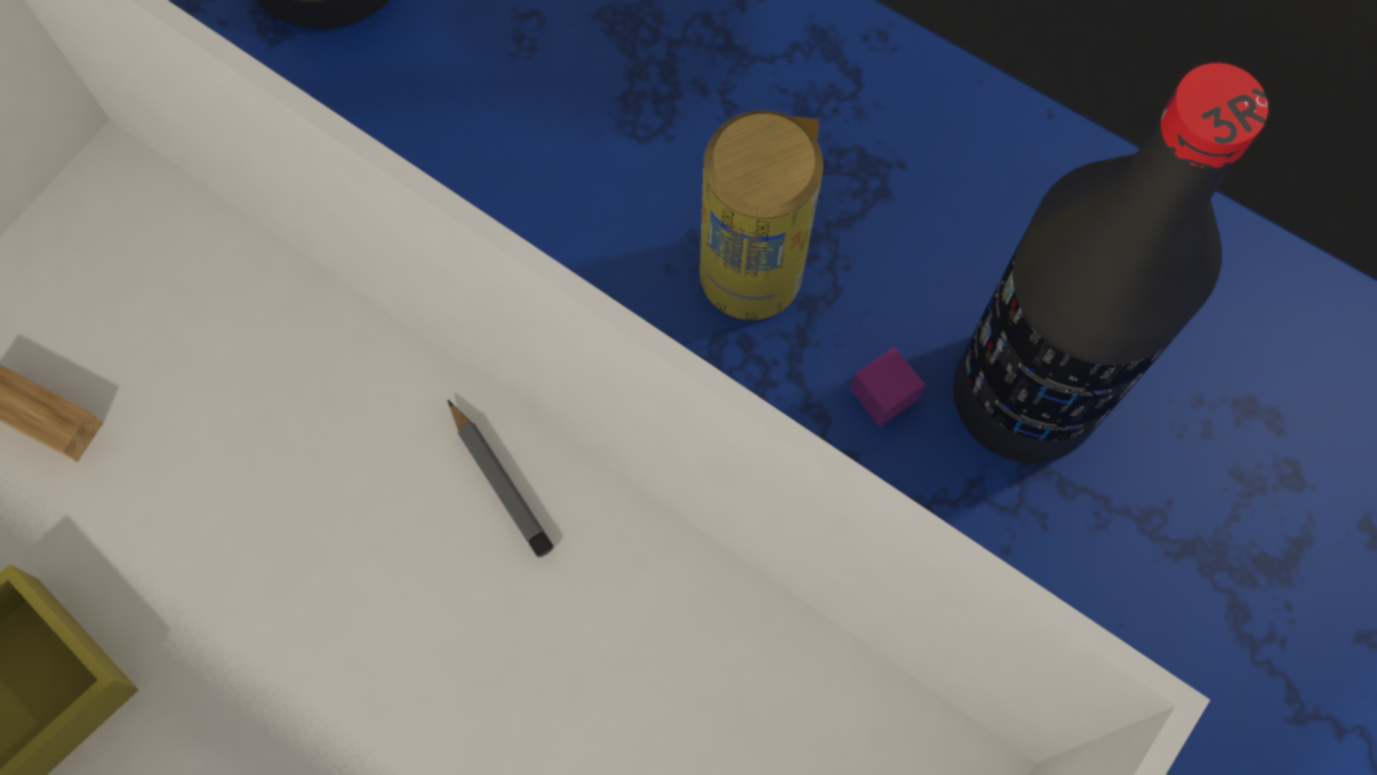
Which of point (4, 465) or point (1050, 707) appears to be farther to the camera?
point (4, 465)

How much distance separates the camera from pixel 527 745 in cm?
73.9

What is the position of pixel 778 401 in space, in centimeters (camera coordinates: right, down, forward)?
(4.6, 0.7, 79.7)

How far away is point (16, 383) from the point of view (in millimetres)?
774

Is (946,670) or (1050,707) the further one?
(946,670)

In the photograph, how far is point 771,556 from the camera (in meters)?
0.724

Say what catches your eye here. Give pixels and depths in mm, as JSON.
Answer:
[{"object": "can", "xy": [757, 212], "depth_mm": 686}, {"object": "cube", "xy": [887, 387], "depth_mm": 774}]

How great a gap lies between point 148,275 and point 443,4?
0.219 metres

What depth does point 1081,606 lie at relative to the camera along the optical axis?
765mm

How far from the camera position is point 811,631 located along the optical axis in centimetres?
75.7

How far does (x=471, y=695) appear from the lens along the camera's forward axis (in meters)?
0.746

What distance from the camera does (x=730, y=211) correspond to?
0.692 meters

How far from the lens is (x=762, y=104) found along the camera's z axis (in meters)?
0.851

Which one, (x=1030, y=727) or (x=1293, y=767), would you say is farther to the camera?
(x=1293, y=767)

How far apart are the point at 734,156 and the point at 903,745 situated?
287 millimetres

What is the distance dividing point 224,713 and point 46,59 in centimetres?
33.1

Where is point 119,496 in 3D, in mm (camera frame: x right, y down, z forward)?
(-282, 54, 776)

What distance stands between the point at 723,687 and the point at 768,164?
0.818 ft
